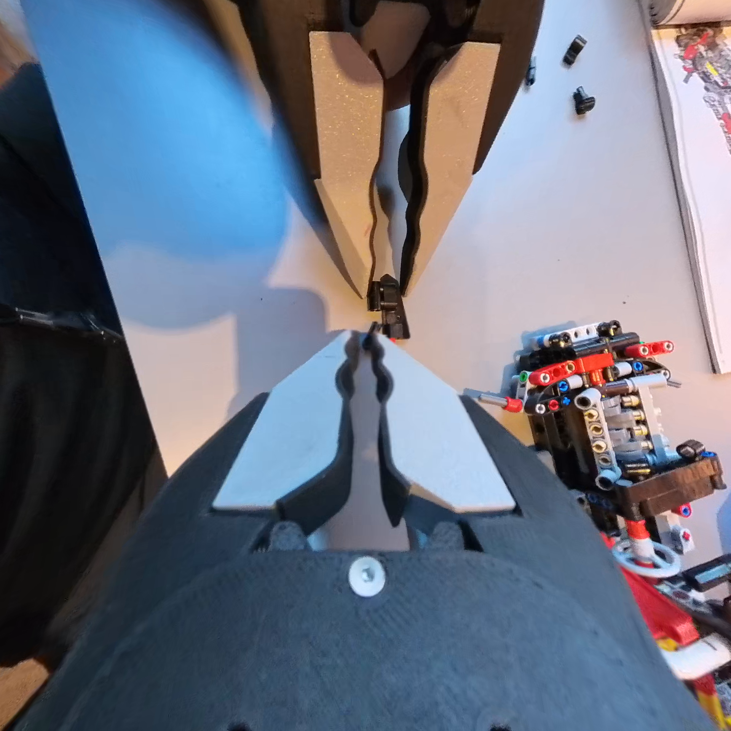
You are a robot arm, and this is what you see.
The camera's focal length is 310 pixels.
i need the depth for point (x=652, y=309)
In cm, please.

About 20.5 centimetres.

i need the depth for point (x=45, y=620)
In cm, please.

About 20.9 centimetres.

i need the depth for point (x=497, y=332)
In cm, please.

About 18.8 centimetres.

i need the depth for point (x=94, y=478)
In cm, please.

About 19.3 centimetres.

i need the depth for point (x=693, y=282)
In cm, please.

About 21.2 centimetres.

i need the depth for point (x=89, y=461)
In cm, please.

About 18.6 centimetres.

